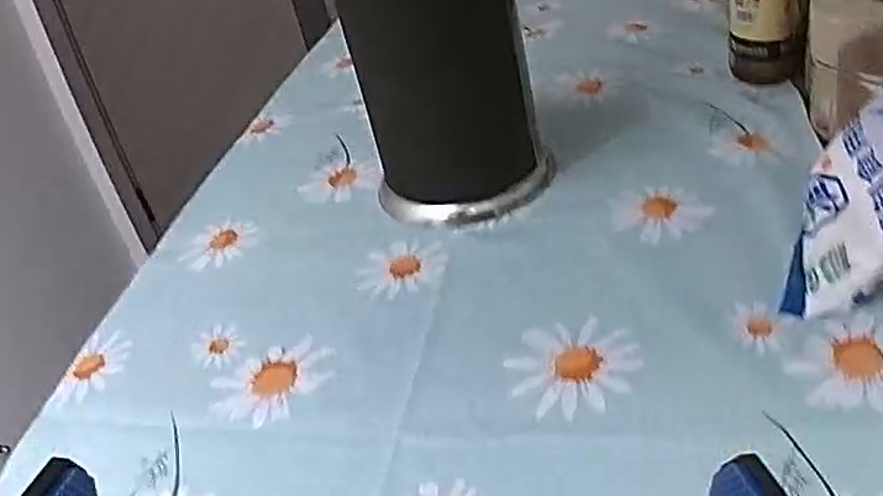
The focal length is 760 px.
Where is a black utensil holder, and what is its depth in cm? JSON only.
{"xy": [445, 82], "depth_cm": 42.3}
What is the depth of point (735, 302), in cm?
35.1
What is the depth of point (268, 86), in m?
1.691
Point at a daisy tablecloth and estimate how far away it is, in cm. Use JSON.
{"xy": [531, 427], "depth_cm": 32.6}
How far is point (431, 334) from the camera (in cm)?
39.3
